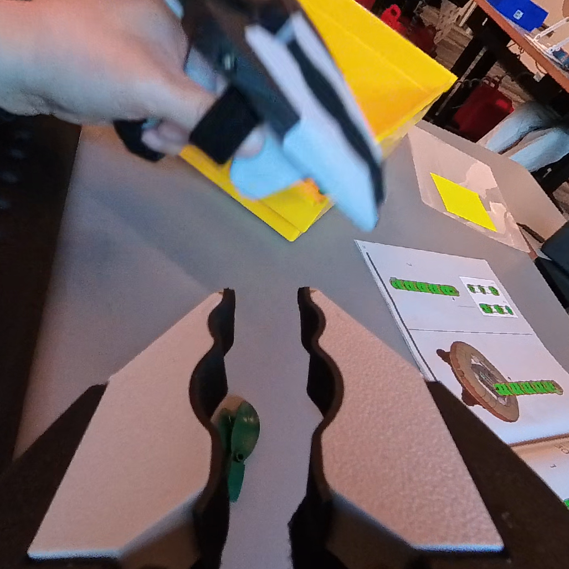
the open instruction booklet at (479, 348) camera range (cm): 36.8
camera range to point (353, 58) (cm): 52.5
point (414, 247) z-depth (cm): 43.8
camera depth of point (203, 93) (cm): 21.6
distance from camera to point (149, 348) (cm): 10.3
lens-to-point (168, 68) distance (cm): 21.7
